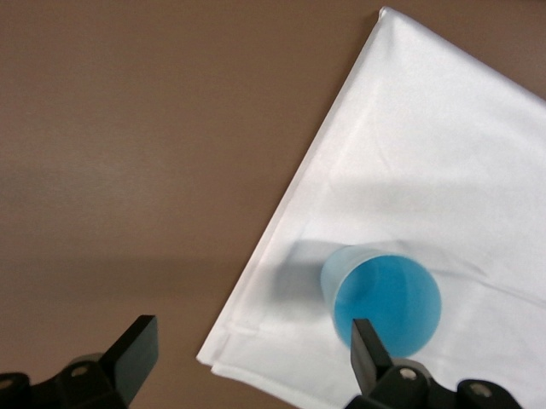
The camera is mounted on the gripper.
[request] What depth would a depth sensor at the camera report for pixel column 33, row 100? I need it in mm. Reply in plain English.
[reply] Pixel column 33, row 100 appears at a camera distance of 274 mm.
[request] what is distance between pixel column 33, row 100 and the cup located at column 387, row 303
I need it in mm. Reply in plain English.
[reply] Measured in 3D, the distance from pixel column 33, row 100 to the cup located at column 387, row 303 is 344 mm.
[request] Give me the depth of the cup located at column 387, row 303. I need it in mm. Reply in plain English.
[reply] Relative to the camera, the cup located at column 387, row 303 sits at a depth of 281 mm.
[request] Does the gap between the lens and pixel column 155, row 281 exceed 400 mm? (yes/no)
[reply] no
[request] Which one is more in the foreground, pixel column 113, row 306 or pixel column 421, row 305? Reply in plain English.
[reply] Between pixel column 421, row 305 and pixel column 113, row 306, the nearer to the camera turns out to be pixel column 421, row 305.
